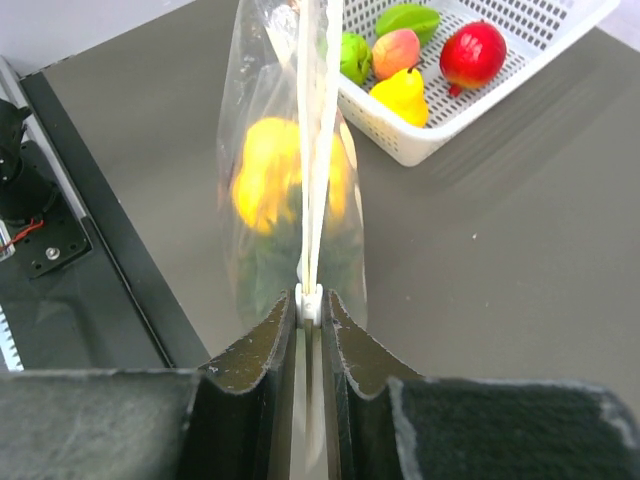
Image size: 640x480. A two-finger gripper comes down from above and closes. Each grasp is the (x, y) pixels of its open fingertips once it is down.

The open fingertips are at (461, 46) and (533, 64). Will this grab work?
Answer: No

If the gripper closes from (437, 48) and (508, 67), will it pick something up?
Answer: Yes

